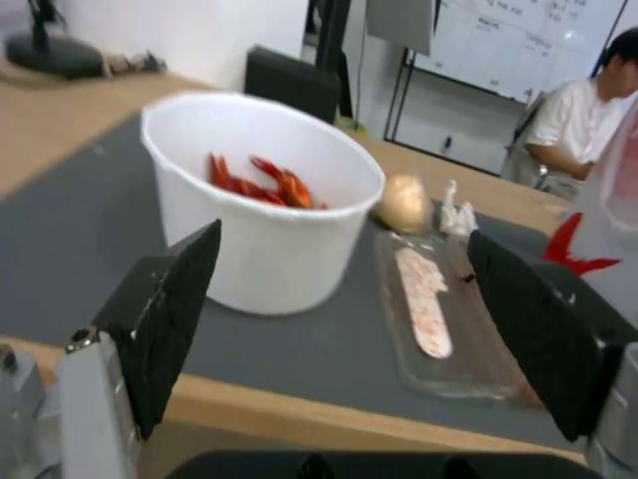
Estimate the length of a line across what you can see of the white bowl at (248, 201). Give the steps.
True size ≈ 17.5 cm
Edges: (151, 155), (351, 250)
Apparent size = √((351 - 151)² + (250 - 155)²) = 221 px
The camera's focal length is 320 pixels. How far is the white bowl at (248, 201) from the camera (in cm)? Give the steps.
Depth = focal length · true size / apparent size = 320 · 17.5 / 221 = 25.3 cm
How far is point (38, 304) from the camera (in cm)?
23.5
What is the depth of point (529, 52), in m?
2.91
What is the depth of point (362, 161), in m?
0.35
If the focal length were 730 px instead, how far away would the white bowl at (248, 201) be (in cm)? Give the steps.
Depth = focal length · true size / apparent size = 730 · 17.5 / 221 = 57.8 cm
